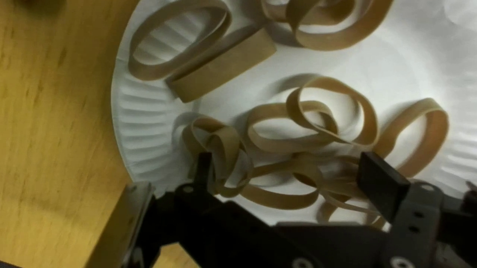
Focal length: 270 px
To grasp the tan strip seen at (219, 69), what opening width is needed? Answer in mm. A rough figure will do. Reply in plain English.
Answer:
The tan strip seen at (219, 69) is approximately 15 mm in width.
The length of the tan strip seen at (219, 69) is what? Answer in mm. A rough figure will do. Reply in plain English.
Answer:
The longest measurement of the tan strip seen at (219, 69) is around 59 mm.
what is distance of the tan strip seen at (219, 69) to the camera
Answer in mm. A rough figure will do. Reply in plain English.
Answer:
The depth of the tan strip seen at (219, 69) is 143 mm.
